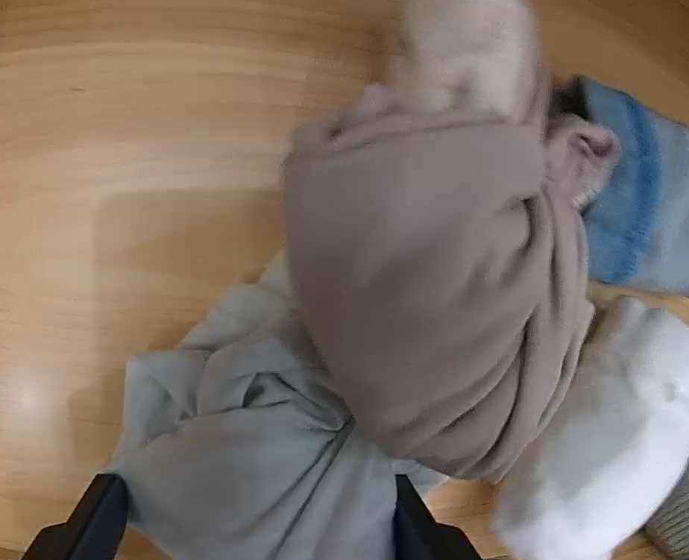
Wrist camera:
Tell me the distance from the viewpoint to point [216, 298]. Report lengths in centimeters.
About 10.4 cm.

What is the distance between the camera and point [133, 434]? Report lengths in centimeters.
About 9.7 cm.

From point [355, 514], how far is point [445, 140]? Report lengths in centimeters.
About 7.8 cm.

